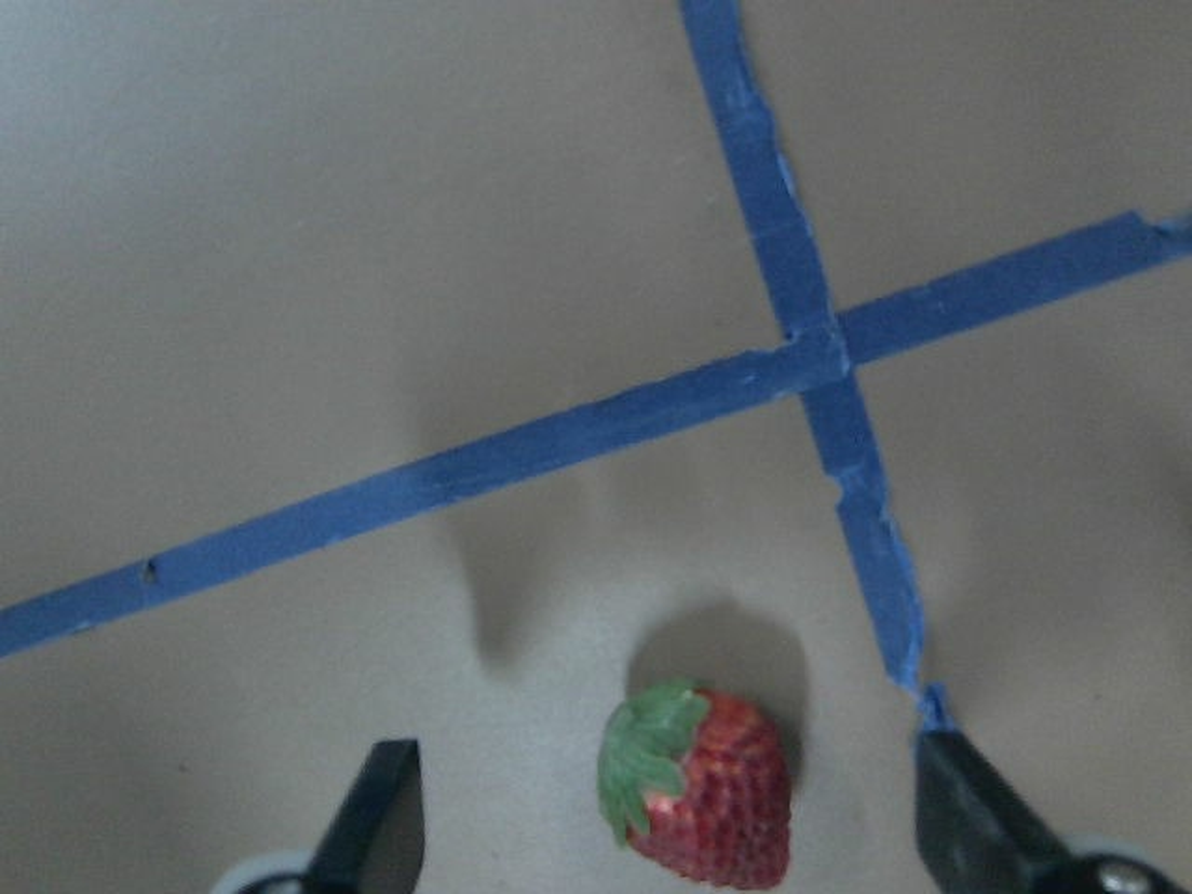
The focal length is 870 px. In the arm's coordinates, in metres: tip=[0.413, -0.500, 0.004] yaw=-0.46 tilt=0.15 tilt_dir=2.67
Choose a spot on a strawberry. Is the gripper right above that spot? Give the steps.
Strawberry: at (693, 764)
Going straight down, the gripper lands at: (664, 761)
Gap right in the picture ~ 0.007 m
Gap up in the picture ~ 0.008 m
Picture right, in the arm's axes = (cos(yaw), sin(yaw)) = (cos(-0.46), sin(-0.46)) = (0.896, -0.444)
Picture up, in the arm's axes = (-sin(yaw), cos(yaw)) = (0.444, 0.896)
Move = gap right * picture right + gap up * picture up = 0.007 * (0.896, -0.444) + 0.008 * (0.444, 0.896) = (0.010, 0.004) m
Target = tip + move = (0.413, -0.500) + (0.010, 0.004) = (0.423, -0.496) m
Length of the move = sqrt(0.010**2 + 0.004**2) = 0.011 m
Lined up (within 0.02 m)? 0.011 < 0.02, so yes
